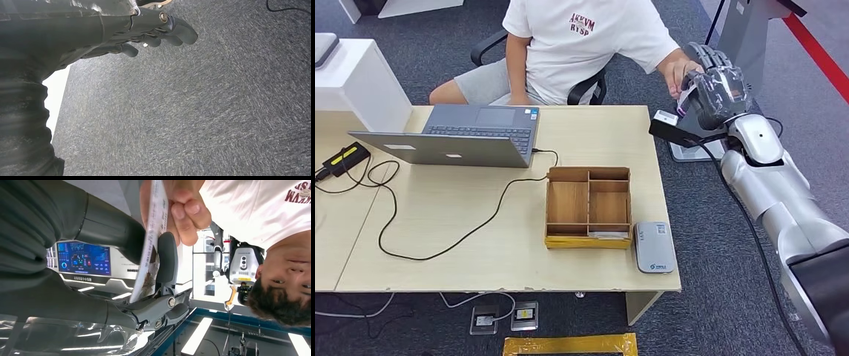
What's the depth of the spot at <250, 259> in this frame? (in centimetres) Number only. 158
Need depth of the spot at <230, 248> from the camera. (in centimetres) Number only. 180
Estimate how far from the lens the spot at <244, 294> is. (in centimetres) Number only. 173
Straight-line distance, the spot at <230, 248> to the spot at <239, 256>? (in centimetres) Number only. 20
